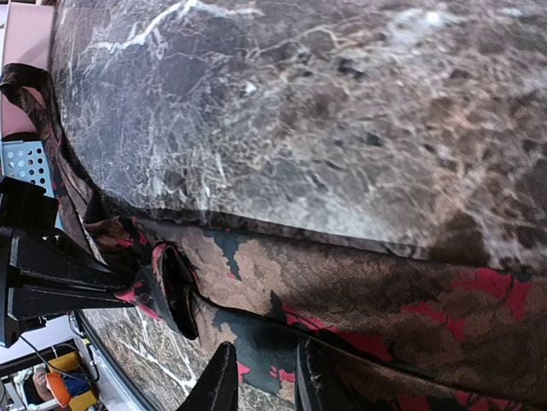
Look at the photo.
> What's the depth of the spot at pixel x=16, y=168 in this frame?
30 cm.
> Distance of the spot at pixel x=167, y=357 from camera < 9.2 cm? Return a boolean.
False
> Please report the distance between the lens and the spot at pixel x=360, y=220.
8 cm.
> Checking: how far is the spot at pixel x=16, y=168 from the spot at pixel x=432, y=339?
47 cm.
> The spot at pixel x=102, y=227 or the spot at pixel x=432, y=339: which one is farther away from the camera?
The spot at pixel x=102, y=227.
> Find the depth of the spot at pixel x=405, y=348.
7 cm.
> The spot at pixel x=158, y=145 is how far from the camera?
14 cm.
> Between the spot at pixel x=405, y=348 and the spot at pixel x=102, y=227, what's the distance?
18 cm.
